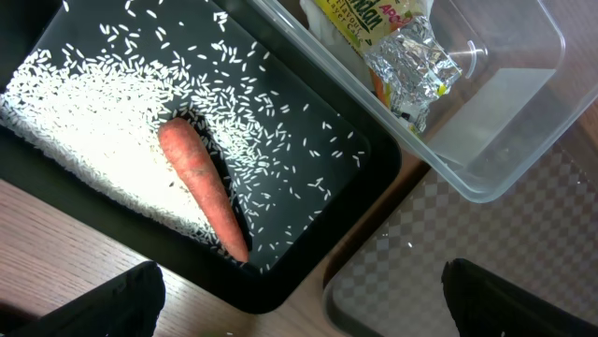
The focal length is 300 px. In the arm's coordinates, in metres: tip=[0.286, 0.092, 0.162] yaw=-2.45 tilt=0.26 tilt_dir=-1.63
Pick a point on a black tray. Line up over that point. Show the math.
Black tray: pixel (256, 291)
Where the gripper would land: (264, 155)
Gap right in the picture ≈ -0.011 m
Gap up in the picture ≈ -0.128 m
Picture right, in the arm's axes = (cos(yaw), sin(yaw)) = (cos(-2.45), sin(-2.45)) = (-0.770, -0.638)
Picture up, in the arm's axes = (-sin(yaw), cos(yaw)) = (0.638, -0.770)
Move = gap right · picture right + gap up · picture up = -0.011 · (-0.770, -0.638) + (-0.128) · (0.638, -0.770) = (-0.073, 0.106) m
New position = tip + move = (0.286, 0.092) + (-0.073, 0.106) = (0.213, 0.198) m
Length of the move = √((-0.073)² + 0.106²) = 0.129 m
Lined up to begin with (within 0.02 m)? 0.129 ≥ 0.02, so no
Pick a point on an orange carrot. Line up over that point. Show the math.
Orange carrot: pixel (181, 144)
Where the gripper would land: (264, 155)
Gap right in the picture ≈ -0.060 m
Gap up in the picture ≈ 0.016 m
Picture right, in the arm's axes = (cos(yaw), sin(yaw)) = (cos(-2.45), sin(-2.45)) = (-0.770, -0.638)
Picture up, in the arm's axes = (-sin(yaw), cos(yaw)) = (0.638, -0.770)
Move = gap right · picture right + gap up · picture up = -0.060 · (-0.770, -0.638) + 0.016 · (0.638, -0.770) = (0.056, 0.026) m
New position = tip + move = (0.286, 0.092) + (0.056, 0.026) = (0.342, 0.118) m
Length of the move = √(0.056² + 0.026²) = 0.062 m
Lined up to begin with (within 0.02 m)? 0.062 ≥ 0.02, so no
